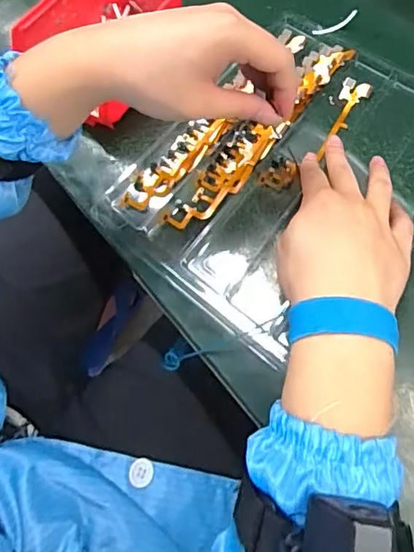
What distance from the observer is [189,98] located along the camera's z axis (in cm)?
28.6

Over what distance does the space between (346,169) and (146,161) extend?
17.2cm

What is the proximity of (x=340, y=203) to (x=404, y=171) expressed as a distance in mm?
108

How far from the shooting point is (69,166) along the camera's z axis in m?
0.445

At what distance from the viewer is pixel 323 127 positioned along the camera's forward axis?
1.386ft

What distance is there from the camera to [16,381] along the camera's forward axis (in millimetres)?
555

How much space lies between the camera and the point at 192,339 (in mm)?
398

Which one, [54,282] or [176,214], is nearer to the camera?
[176,214]

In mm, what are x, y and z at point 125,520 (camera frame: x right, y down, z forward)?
(-57, 170, 471)

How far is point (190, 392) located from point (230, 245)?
0.669ft

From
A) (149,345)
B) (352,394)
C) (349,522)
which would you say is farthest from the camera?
(149,345)

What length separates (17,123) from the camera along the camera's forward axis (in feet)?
0.957

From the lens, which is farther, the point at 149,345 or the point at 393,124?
the point at 149,345

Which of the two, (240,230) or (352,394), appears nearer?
(352,394)

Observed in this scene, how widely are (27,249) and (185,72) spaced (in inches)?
14.86

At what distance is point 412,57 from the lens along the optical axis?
1.416 ft

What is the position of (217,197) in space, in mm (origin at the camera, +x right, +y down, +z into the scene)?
(9, -67, 419)

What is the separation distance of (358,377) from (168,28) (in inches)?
8.36

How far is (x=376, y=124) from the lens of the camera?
0.419 meters

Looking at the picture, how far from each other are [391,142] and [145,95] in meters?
0.234

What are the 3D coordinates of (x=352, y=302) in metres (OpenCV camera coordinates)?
(0.080, 0.011, 0.287)

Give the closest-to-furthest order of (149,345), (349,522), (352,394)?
1. (349,522)
2. (352,394)
3. (149,345)

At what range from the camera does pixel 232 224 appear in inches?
16.21
